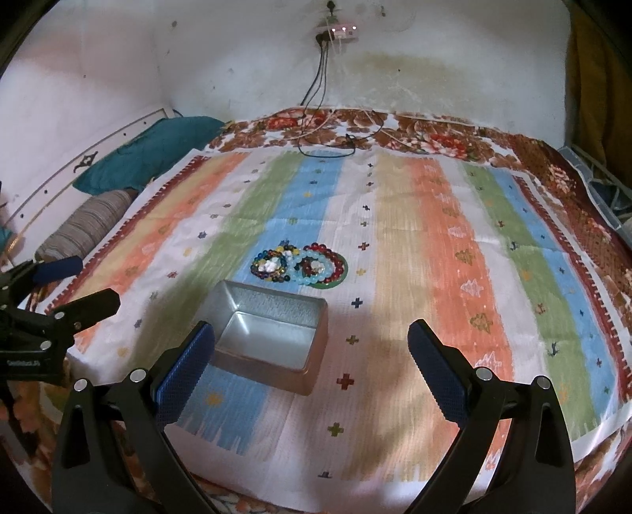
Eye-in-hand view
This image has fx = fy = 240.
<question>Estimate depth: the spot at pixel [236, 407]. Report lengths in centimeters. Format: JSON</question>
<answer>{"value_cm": 22.7}</answer>
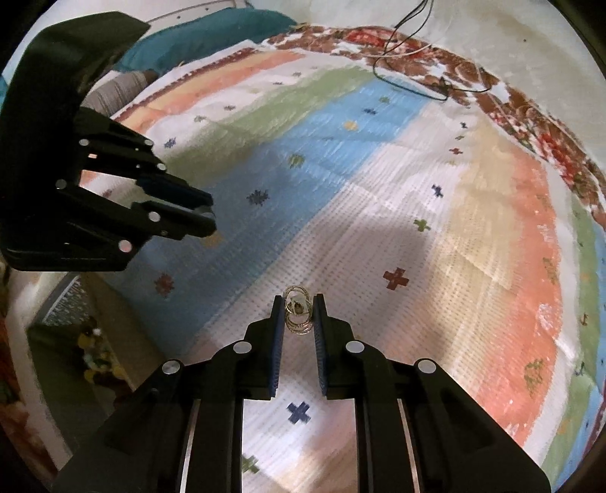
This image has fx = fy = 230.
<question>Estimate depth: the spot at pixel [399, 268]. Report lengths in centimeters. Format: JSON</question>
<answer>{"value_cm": 16.9}</answer>
